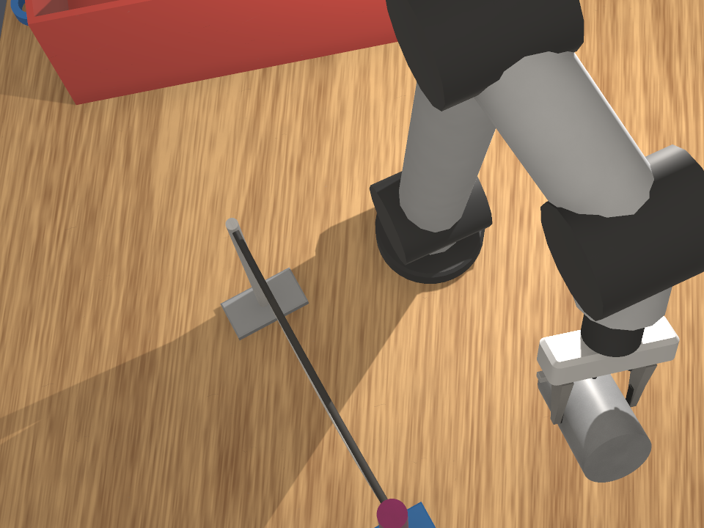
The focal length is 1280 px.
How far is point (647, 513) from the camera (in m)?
1.493
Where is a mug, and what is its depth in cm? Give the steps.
Position in the image: (601, 429)
Edges: (569, 447), (632, 409)
Size in pixels = √((632 - 569)² + (447 - 409)²) = 74 px
True size ≈ 6.4 cm
Distance from the camera = focal length · true size / size in pixels = 1280 · 6.4 / 74 = 110.7 cm
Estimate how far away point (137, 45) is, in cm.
157.7
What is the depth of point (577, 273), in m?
1.005
